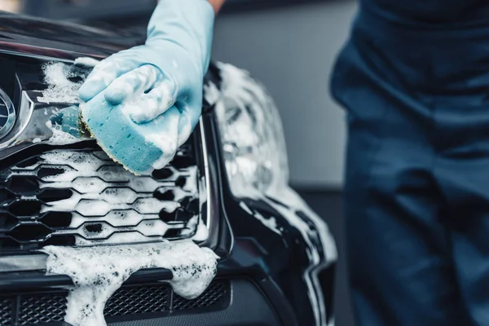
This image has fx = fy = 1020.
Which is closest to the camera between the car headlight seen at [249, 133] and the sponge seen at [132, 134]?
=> the sponge
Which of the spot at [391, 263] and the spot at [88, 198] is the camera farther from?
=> the spot at [391, 263]
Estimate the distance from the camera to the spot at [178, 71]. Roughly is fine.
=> 4 feet
